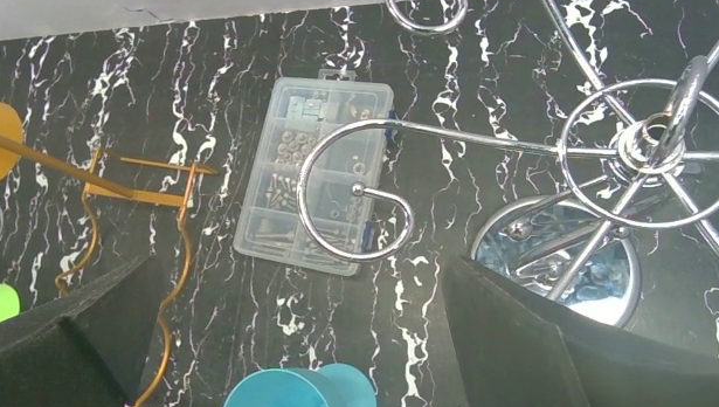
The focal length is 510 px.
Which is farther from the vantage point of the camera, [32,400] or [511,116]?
[511,116]

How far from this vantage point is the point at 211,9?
2.134ft

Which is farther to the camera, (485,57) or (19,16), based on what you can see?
(19,16)

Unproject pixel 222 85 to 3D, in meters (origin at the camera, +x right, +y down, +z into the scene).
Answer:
(-0.175, -0.149, 0.629)

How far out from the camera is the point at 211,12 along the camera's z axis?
2.145 ft

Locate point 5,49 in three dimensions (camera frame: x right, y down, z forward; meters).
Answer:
(-0.565, -0.246, 0.748)

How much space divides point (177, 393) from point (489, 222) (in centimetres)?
38.0

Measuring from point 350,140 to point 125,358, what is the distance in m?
0.43

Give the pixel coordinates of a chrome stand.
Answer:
(648, 137)

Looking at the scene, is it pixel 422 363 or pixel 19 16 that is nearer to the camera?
pixel 422 363

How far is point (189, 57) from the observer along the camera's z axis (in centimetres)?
65.4

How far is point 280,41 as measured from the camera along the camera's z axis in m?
0.63

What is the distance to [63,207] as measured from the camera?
64.2cm

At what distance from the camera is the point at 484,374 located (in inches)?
4.66

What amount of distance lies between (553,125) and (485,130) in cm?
6.4

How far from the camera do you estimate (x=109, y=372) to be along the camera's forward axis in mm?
104

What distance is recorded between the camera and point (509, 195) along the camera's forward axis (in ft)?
1.70

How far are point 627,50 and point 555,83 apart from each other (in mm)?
73
